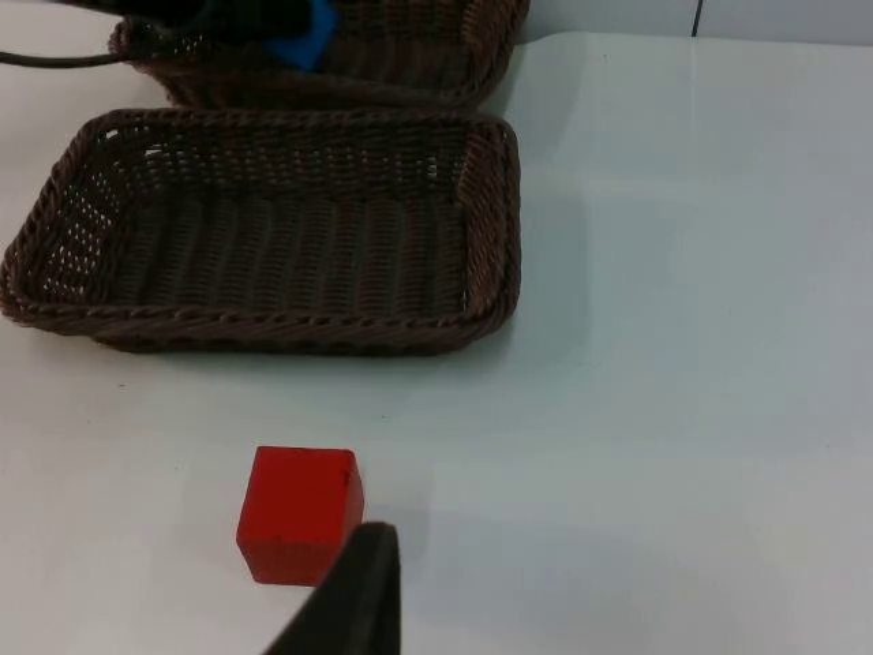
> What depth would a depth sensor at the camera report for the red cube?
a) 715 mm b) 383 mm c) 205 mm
b
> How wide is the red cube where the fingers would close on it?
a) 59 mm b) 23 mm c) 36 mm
a
